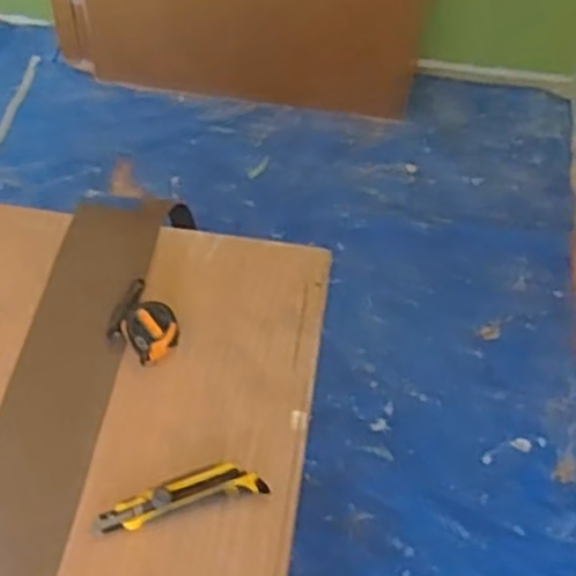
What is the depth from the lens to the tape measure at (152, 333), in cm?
90.9
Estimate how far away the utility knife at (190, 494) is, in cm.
81.3
